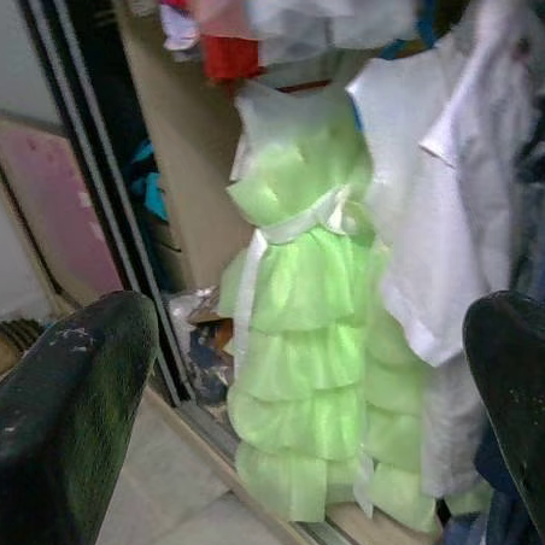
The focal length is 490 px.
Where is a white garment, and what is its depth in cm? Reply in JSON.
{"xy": [452, 246], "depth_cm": 42.3}
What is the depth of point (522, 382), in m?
0.079
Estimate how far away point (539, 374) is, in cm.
7.5
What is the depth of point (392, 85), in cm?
51.4
